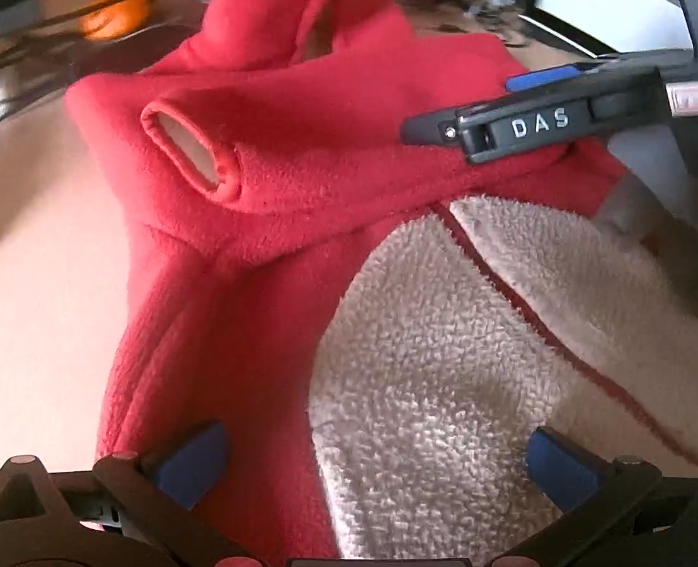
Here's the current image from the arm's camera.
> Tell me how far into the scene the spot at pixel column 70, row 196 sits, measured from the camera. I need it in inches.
9.8 inches
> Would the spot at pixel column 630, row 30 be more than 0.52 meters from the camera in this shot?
no
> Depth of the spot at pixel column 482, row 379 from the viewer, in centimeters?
16.6 centimeters
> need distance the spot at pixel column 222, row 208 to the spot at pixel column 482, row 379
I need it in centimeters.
11.9 centimeters
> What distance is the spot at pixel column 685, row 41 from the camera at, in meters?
0.313 meters
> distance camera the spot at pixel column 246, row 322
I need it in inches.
6.9 inches
